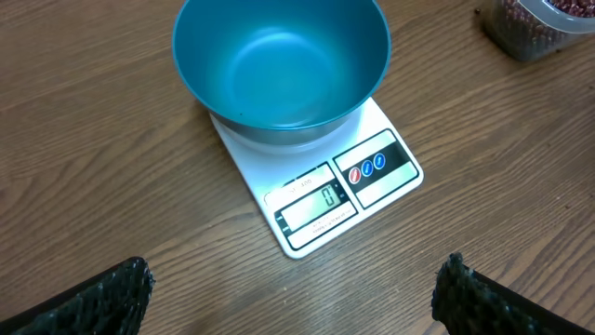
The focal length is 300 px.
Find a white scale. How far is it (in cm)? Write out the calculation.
Position in the image: (323, 181)
Opposite edges: (251, 191), (385, 115)
Size in the image = √((385 − 251)² + (191 − 115)²) = 154 px
Actual size ≈ 15.1 cm
Distance = focal length × actual size / size in the image = 300 × 15.1 / 154 = 29.4 cm
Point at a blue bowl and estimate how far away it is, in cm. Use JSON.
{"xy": [282, 60], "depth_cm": 29.6}
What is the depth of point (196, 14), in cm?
24.5
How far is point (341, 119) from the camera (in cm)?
21.3
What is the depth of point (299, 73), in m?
0.292
